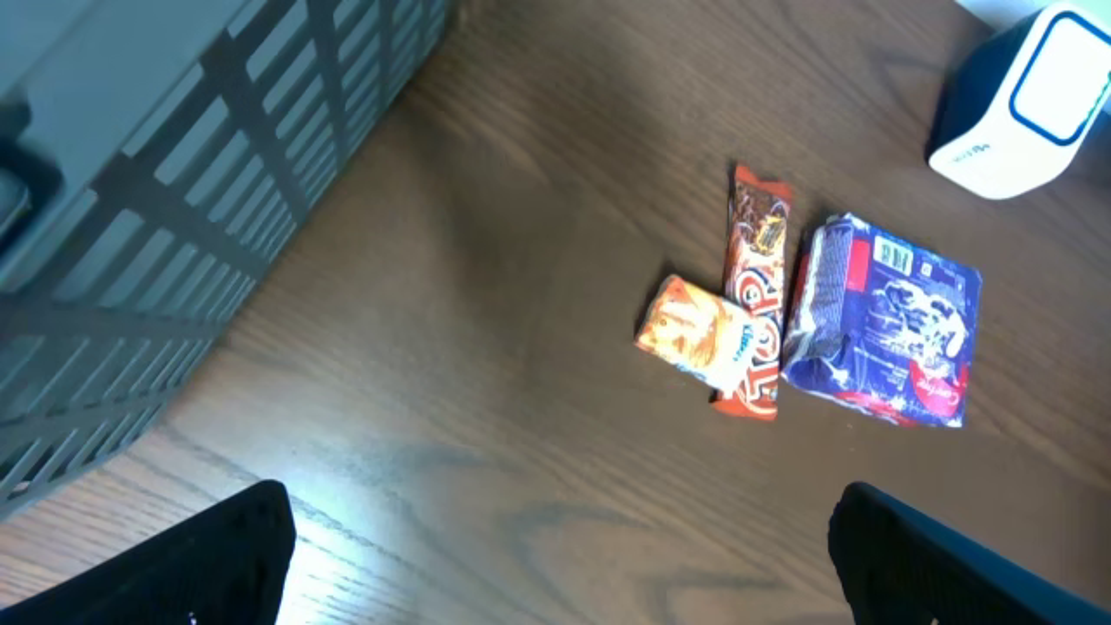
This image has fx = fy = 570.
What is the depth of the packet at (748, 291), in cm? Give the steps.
Real size ≈ 4.2 cm
Endpoints: (723, 290), (782, 294)
Apparent size = √((782 - 723)² + (294 - 290)²) = 59 px
Distance from the camera = focal length · real size / apparent size = 570 · 4.2 / 59 = 40.6 cm
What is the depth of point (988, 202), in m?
0.49
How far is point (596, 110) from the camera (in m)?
0.40
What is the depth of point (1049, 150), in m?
0.43
